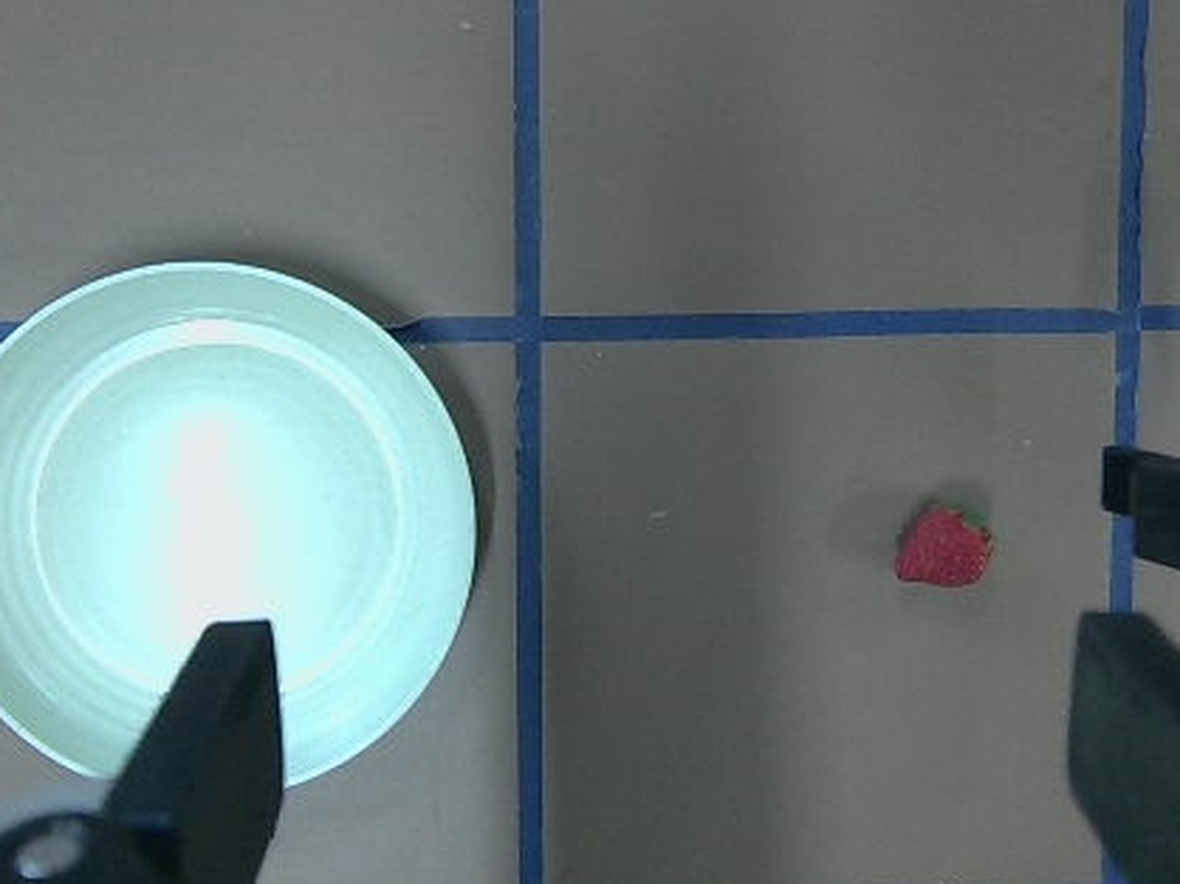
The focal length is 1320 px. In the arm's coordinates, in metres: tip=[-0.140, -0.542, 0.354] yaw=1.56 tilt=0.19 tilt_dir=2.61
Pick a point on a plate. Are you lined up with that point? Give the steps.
Plate: pixel (196, 444)
Where the gripper would land: (547, 385)
Offset right in the image ~ -0.133 m
Offset up in the image ~ -0.019 m
Image right, in the arm's axes = (cos(yaw), sin(yaw)) = (cos(1.56), sin(1.56)) = (0.011, 1.000)
Image up, in the arm's axes = (-sin(yaw), cos(yaw)) = (-1.000, 0.011)
Move = offset right * image right + offset up * image up = -0.133 * (0.011, 1.000) + (-0.019) * (-1.000, 0.011) = (0.018, -0.133) m
Goal = tip + move = (-0.140, -0.542) + (0.018, -0.133) = (-0.122, -0.675) m
Distance to move = sqrt(0.018**2 + (-0.133)**2) = 0.134 m
Lined up (within 0.02 m)? 0.134 >= 0.02, so no
